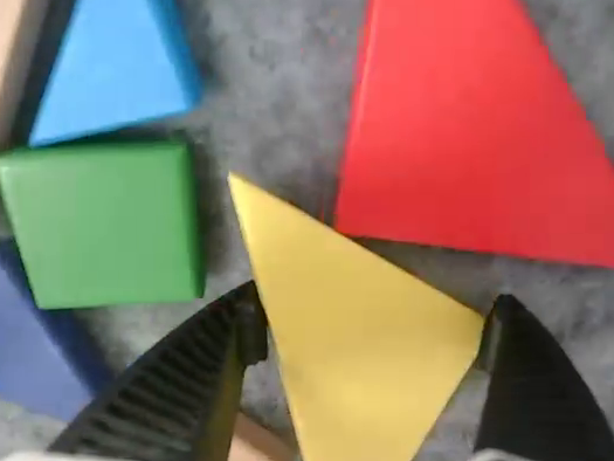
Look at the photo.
What is the true 3D distance from the red triangle at pixel [464, 131] to the yellow triangle at pixel [357, 336]? Answer: Approximately 4.4 cm
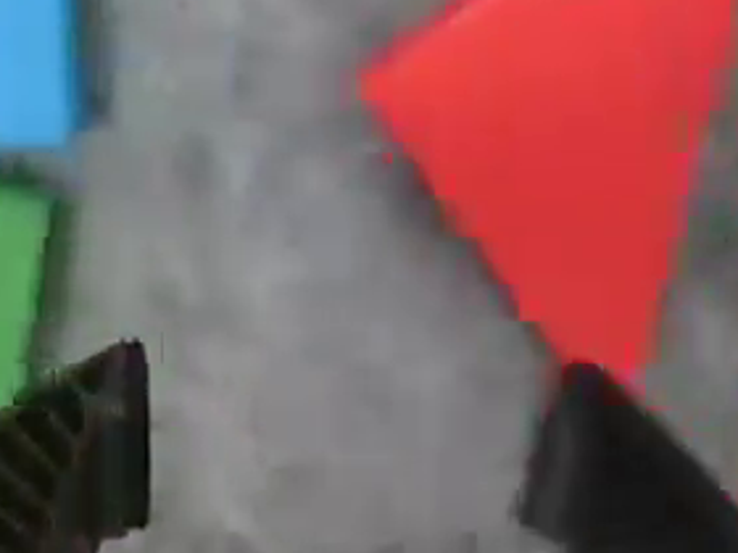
What is the true 3D distance from the surface at [694, 517] to the red triangle at pixel [581, 104]? Answer: Approximately 7.8 cm
